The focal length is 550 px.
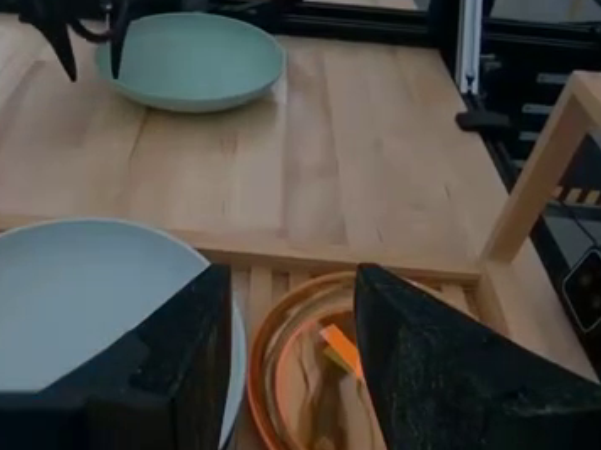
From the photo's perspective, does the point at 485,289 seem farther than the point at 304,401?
Yes

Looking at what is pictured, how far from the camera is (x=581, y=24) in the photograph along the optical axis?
2.662 ft

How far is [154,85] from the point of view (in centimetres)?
55.4

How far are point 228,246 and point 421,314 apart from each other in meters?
0.311

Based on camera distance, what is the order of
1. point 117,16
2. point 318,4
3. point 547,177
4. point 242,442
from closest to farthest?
point 242,442 → point 547,177 → point 117,16 → point 318,4

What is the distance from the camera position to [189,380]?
0.064m

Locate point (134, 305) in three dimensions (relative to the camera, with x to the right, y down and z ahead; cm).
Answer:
(-10.2, 4.9, 32.7)

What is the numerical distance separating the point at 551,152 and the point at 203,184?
26.0cm

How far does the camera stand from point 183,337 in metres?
0.072

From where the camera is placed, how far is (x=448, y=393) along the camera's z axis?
0.236 feet

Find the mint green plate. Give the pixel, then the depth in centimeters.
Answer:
(189, 63), 59.6 centimeters

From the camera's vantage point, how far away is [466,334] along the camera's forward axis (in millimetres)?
78

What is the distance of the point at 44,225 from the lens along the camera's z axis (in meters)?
0.328

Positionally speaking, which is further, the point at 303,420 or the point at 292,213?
the point at 292,213

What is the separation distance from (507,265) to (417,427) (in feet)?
1.155

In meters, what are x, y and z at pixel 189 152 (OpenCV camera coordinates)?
(-0.101, -0.066, 0.486)

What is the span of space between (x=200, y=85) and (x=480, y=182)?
0.295 m

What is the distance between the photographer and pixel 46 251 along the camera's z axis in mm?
326
